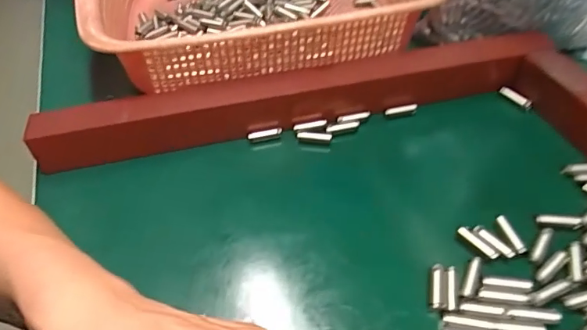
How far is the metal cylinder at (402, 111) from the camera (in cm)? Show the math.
Endpoints: (384, 114), (417, 107)
True size ≈ 2.7 cm
Size in pixels = √((417 − 384)² + (114 − 107)²) = 34 px
Focal length ≈ 460 px
Distance from the camera = focal length × true size / size in pixels = 460 × 2.7 / 34 = 36.5 cm
